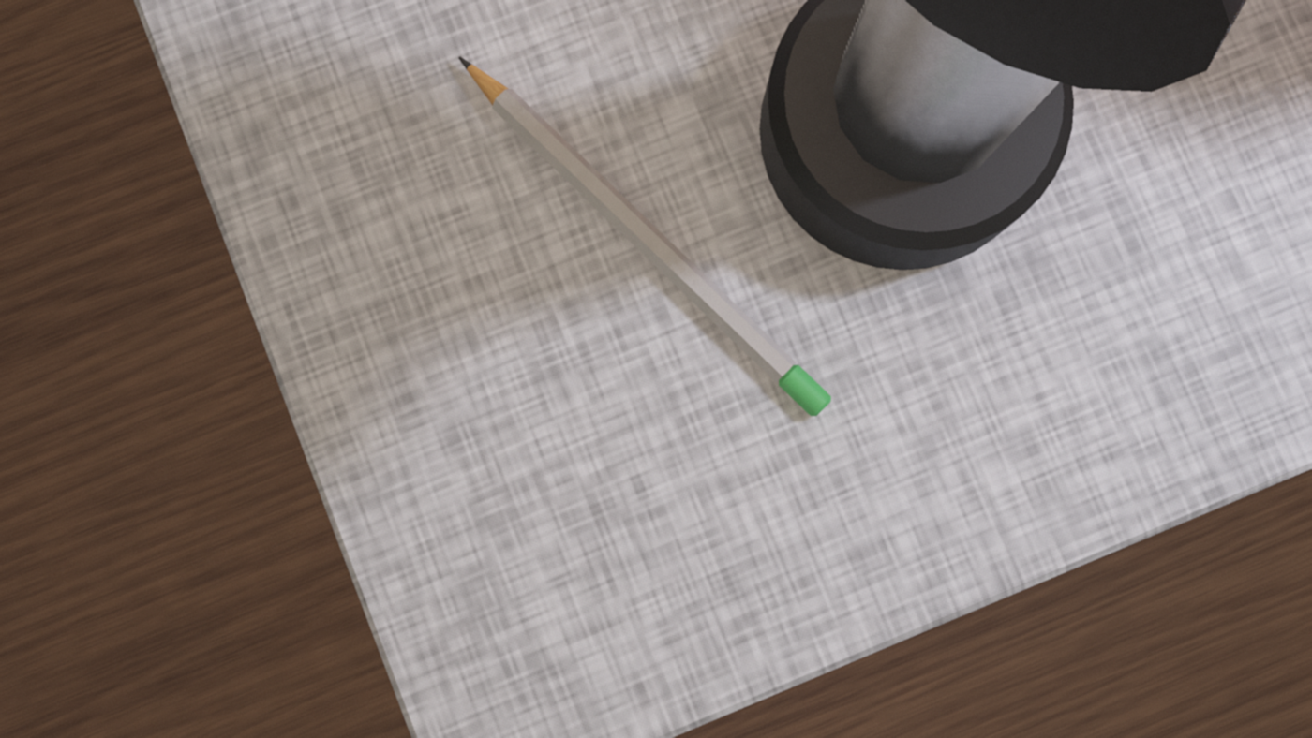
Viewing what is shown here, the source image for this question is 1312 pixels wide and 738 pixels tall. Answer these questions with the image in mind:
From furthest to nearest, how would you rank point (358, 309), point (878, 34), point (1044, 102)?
point (358, 309) → point (1044, 102) → point (878, 34)

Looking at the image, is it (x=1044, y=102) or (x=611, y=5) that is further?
(x=611, y=5)

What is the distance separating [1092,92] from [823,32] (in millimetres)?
90

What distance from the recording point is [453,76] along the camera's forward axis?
1.190ft

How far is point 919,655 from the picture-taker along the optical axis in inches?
41.55

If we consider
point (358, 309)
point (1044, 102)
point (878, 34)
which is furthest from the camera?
point (358, 309)

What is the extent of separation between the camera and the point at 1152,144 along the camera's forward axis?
36.0 centimetres

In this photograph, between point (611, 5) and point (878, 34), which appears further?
point (611, 5)

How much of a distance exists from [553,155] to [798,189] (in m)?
0.072

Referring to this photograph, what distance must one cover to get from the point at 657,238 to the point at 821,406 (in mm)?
66

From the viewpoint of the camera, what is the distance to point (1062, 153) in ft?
1.073

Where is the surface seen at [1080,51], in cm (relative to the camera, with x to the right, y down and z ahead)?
(6.7, -5.0, 19.5)

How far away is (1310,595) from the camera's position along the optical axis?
3.482ft

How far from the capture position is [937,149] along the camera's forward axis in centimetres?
29.5

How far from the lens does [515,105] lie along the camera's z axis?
35.4cm

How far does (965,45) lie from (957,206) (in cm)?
9.0

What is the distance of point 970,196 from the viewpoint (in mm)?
323

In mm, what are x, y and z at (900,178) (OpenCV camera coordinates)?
(63, -50, 322)

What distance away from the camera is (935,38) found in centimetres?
24.0

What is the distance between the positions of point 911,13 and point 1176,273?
0.156 m

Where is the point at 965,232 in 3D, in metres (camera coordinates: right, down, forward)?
(0.081, -0.036, 0.323)

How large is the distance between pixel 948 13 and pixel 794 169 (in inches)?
4.74

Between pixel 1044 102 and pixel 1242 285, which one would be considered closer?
pixel 1044 102
